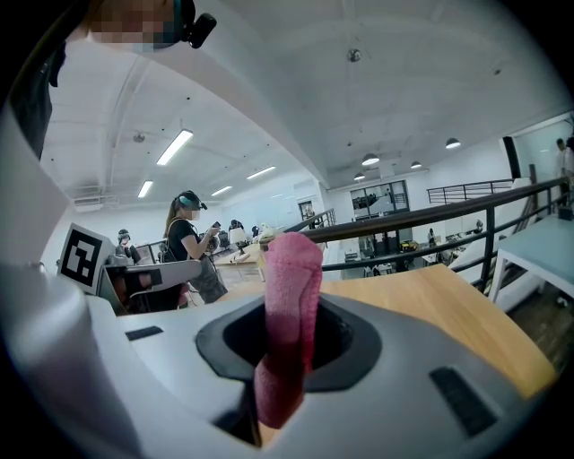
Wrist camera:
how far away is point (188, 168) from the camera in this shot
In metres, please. From the viewpoint of this photo, point (188, 168) is 3.791 m away.
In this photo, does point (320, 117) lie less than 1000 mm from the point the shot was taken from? no
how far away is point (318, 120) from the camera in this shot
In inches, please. Relative to the camera, point (318, 120) sits at a depth of 114.4 in.
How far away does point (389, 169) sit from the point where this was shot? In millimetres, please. The distance between the lens and point (389, 169) is 4771 mm.
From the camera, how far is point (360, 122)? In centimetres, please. Along the camera's viewing axis, point (360, 122) is 295.2 cm out.
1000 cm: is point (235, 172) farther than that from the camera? no
